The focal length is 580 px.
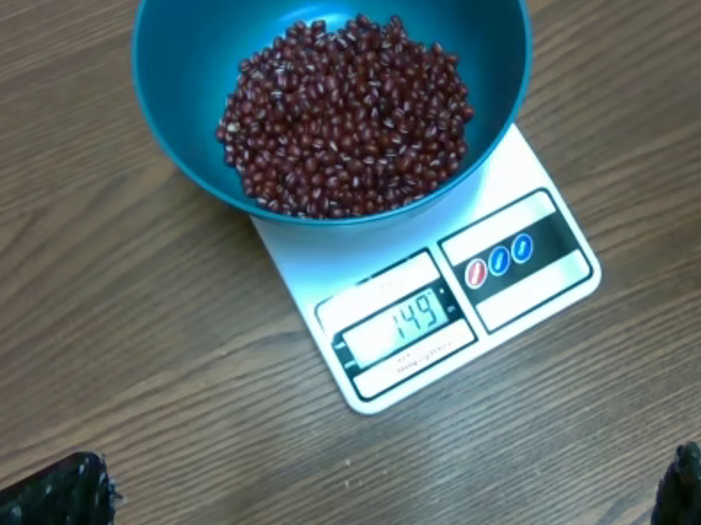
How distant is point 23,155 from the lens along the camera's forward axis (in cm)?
35.3

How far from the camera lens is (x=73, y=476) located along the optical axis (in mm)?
87

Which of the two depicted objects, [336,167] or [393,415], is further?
[393,415]

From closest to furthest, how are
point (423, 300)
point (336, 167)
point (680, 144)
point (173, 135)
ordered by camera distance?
point (173, 135)
point (336, 167)
point (423, 300)
point (680, 144)

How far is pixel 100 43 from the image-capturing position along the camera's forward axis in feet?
1.223

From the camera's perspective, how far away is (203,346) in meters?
0.315

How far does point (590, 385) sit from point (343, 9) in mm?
243

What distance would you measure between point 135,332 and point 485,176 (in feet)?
0.679

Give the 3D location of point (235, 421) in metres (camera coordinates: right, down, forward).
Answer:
(-0.059, 0.083, 0.302)

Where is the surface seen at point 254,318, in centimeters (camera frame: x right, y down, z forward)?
(-5.1, 3.1, 31.7)

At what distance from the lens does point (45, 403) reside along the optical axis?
31.1 centimetres

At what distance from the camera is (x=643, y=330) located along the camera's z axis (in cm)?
30.3

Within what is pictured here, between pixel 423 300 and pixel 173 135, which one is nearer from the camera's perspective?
pixel 173 135

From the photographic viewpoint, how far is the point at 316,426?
0.299 meters

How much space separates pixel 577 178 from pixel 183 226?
0.750 feet

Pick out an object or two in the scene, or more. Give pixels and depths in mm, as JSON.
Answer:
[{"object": "bare table", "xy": [36, 318], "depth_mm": 324}, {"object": "scale", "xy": [540, 266], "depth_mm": 301}, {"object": "lit display", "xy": [401, 323], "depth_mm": 296}]

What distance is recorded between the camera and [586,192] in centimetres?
32.7

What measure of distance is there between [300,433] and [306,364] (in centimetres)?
3.6
